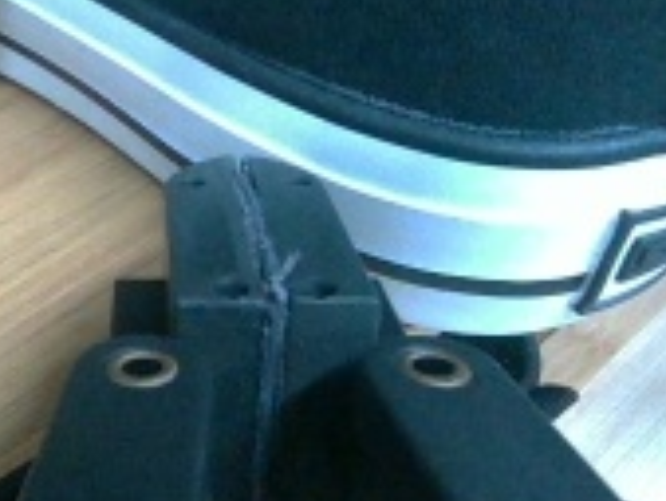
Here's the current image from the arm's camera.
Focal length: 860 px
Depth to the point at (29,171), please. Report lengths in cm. about 13.5 centimetres
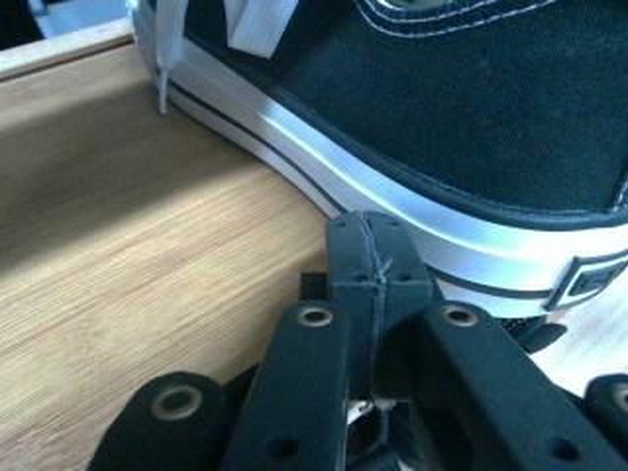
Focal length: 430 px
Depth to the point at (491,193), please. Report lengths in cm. about 8.6 centimetres
